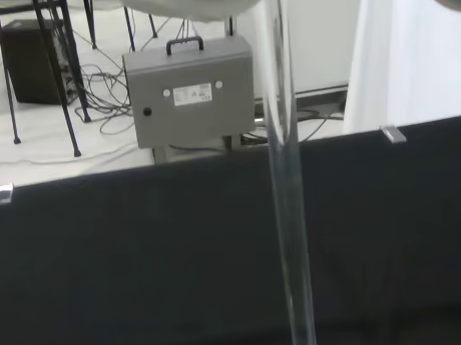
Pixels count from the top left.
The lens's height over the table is 37.0 centimeters.
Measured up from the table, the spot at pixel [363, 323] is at 0.0 centimeters.
